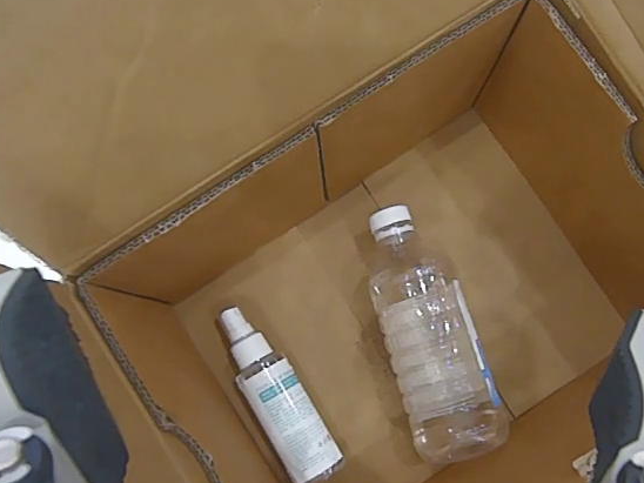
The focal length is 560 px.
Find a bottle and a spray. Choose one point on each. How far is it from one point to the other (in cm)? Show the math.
Bottle: pixel (434, 354), depth ≈ 38.7 cm
Spray: pixel (279, 397), depth ≈ 39.0 cm
Gap in the image plane ≈ 11.2 cm
Depth gap = 39.0 - 38.7 = 0.3 cm
Total distance = √(gap in the image plane² + depth gap²) = √(11.2² + 0.3²) = 11.2 cm
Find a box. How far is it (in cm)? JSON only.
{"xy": [422, 75], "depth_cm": 31.6}
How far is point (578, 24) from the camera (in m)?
0.298
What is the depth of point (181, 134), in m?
0.258
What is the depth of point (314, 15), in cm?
25.0
